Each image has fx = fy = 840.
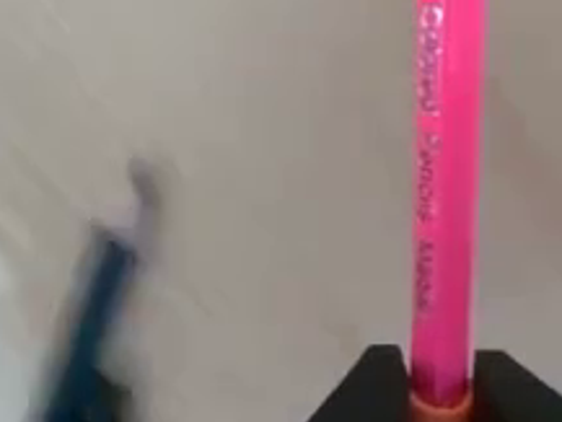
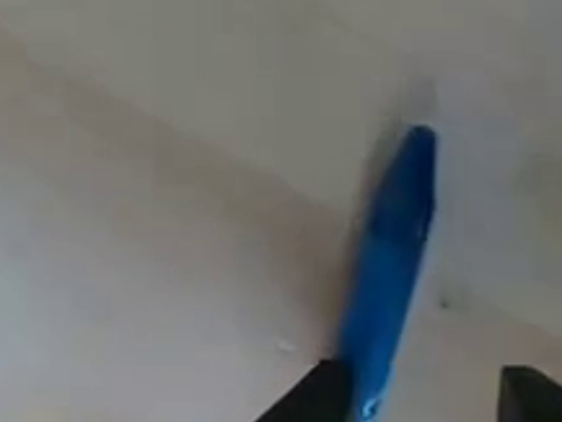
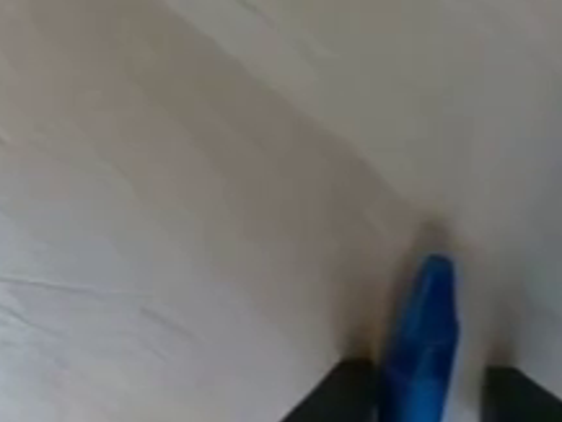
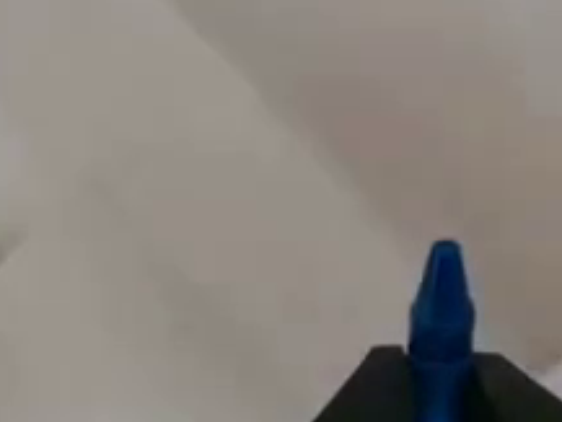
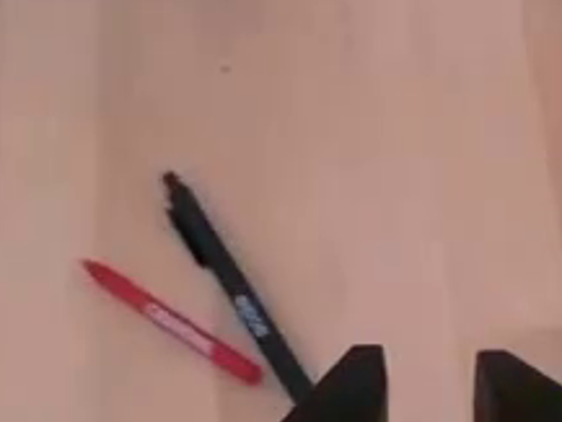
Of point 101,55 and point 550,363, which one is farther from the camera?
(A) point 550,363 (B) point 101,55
B
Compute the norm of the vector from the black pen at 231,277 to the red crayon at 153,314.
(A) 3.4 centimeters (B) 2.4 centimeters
A
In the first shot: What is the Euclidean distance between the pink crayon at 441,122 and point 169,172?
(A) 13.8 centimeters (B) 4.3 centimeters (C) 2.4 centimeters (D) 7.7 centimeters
D
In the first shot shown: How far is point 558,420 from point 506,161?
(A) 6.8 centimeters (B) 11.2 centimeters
A
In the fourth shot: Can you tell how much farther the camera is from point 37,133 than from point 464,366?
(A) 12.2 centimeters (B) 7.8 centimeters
A
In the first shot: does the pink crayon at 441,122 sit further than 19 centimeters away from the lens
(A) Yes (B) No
B
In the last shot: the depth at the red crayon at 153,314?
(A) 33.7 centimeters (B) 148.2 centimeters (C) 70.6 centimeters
A
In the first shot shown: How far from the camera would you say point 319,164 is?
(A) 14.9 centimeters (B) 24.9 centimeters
A
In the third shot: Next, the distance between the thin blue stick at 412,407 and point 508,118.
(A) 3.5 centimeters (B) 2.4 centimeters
A
